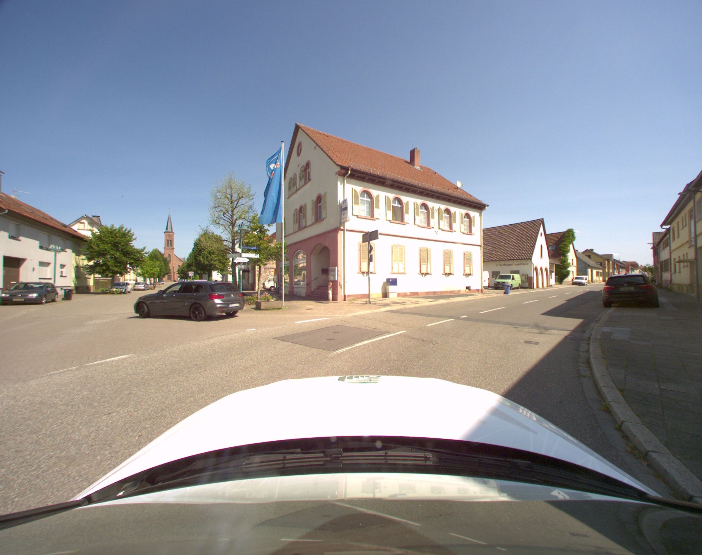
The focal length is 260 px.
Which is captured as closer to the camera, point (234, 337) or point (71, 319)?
point (234, 337)

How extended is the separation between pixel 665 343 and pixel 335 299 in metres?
13.6

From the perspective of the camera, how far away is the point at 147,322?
9.23 metres

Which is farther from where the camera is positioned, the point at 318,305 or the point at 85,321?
the point at 318,305

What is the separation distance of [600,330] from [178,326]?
40.9ft

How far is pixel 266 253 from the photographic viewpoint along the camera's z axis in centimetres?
1565

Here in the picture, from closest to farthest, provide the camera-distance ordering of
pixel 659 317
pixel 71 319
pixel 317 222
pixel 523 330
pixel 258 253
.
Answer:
pixel 523 330
pixel 659 317
pixel 71 319
pixel 258 253
pixel 317 222

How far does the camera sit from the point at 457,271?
915 inches

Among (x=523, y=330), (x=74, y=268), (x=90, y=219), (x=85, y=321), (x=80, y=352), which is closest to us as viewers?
(x=80, y=352)

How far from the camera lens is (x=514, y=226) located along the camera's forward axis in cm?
4046

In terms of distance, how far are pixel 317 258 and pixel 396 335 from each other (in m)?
14.3

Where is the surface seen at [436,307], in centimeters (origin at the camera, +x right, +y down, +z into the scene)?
(437, 167, 1422)

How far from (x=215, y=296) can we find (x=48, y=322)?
692 centimetres

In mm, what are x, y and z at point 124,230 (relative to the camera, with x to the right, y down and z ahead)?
(-28966, -5584, 32916)

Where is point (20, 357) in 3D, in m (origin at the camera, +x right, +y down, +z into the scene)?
(-6.85, 1.64, 5.36)

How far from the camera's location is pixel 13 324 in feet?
30.5

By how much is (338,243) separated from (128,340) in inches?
462

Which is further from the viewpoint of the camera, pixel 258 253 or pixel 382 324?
pixel 258 253

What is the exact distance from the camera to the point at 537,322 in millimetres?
9253

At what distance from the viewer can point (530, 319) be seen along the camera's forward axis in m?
10.1

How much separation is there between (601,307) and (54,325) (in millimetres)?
23539

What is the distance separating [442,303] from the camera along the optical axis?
16.0 m

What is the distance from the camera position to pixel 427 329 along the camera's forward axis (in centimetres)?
794
